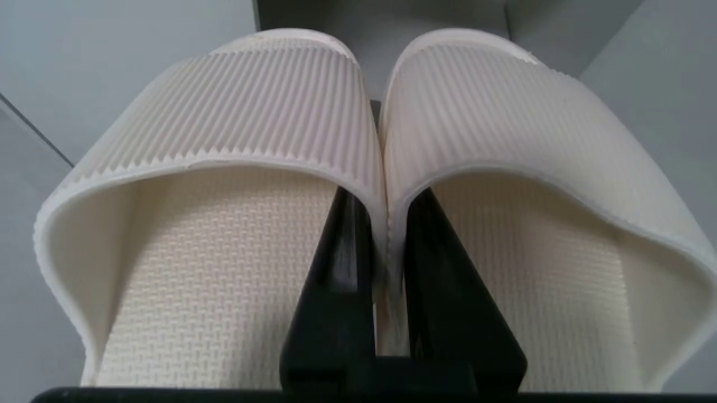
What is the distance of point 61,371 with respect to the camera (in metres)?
0.519

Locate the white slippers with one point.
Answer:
(234,202)
